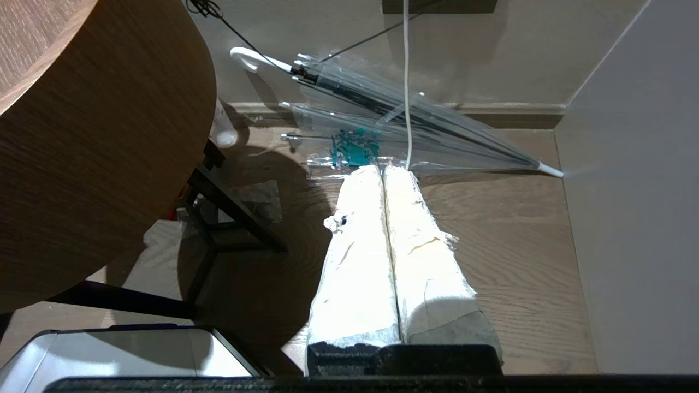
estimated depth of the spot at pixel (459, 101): 780 millimetres
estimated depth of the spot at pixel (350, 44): 628 millimetres
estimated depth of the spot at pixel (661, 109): 498 millimetres
